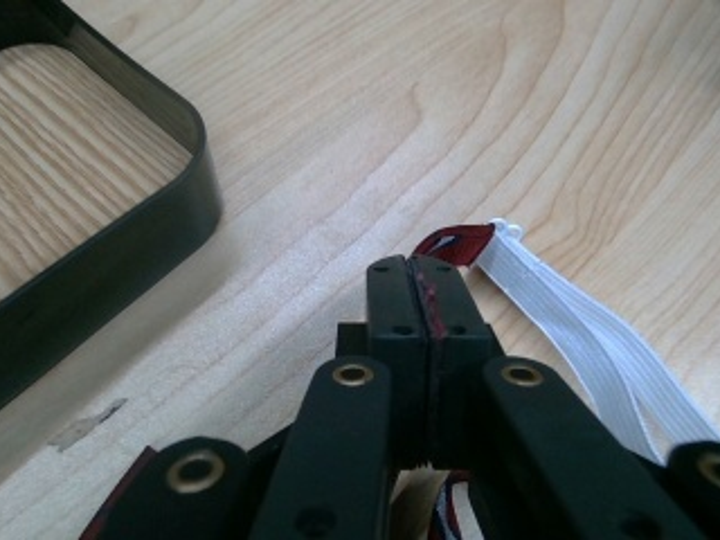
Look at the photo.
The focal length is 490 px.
Question: Compute the norm of the vector from the red cloth located at [457, 239] to point [266, 151].
Answer: 7.2 centimeters

Question: Let me know the depth of the red cloth located at [457, 239].
Answer: 12.1 centimeters

Question: Distance to point [415, 75] exceeds distance to point [347, 253] by how much?
Answer: 3.4 centimeters

Question: the camera and the white strap located at [572, 327] more than 5 centimeters apart? Answer yes or no.
Answer: yes

Question: In this picture, how far from the camera is point [433, 246]?
Answer: 12.4 centimeters

Question: Say the depth of point [712, 192].
Answer: 16.0 centimeters

